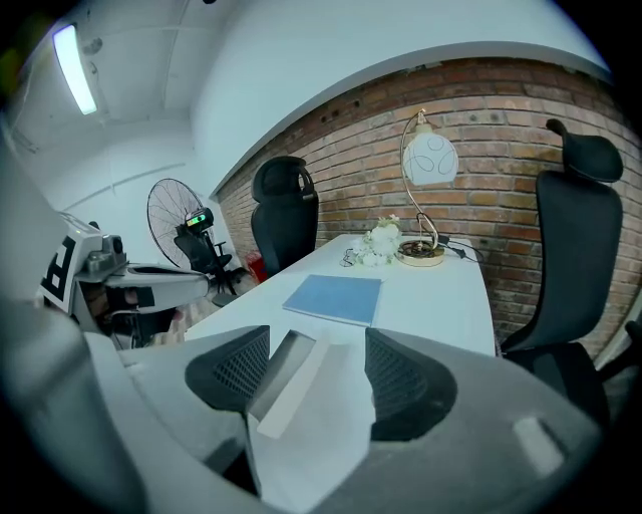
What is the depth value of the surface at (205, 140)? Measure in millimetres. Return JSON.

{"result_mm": 1387}

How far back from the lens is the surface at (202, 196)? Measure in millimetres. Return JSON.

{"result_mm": 2082}

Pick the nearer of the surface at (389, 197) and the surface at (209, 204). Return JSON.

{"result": "surface at (389, 197)"}

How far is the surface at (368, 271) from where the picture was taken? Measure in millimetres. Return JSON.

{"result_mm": 436}

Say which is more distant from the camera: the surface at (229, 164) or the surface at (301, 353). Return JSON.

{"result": "surface at (229, 164)"}

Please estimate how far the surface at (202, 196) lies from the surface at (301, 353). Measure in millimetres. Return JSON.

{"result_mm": 2878}

